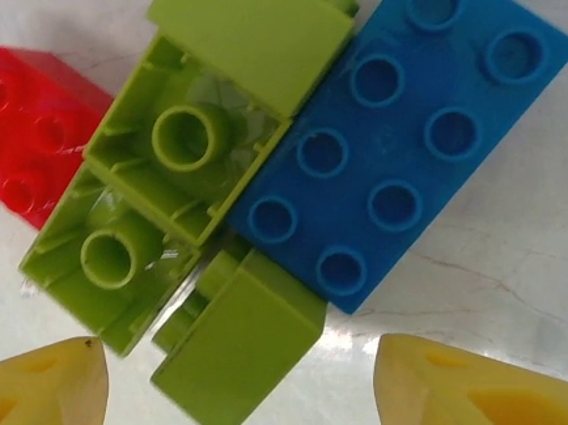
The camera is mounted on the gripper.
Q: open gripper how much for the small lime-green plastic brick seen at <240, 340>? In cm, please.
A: 2.4
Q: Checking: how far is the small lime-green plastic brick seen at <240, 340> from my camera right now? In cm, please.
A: 9.6
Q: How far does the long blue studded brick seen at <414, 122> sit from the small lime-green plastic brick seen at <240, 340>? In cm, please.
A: 5.1
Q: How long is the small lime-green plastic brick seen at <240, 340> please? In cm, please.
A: 3.4
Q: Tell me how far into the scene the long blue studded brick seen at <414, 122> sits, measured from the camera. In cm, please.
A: 9.2
